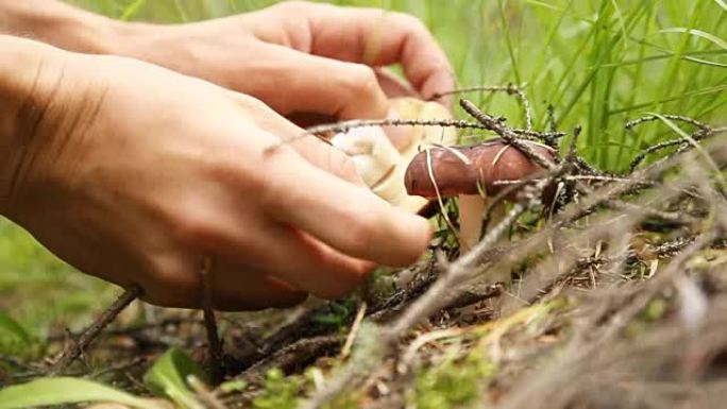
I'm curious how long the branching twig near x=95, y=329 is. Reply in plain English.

2.0 inches, roughly.

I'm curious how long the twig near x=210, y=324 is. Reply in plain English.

2.0 inches, roughly.

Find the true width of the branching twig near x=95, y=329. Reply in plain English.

Best guess: 0.2 inches.

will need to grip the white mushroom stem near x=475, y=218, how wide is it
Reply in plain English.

0.6 inches wide.

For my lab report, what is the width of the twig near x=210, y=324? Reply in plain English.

Maybe 0.2 inches.

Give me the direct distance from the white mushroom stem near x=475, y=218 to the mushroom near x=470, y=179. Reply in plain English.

Estimated: 1.6 inches.

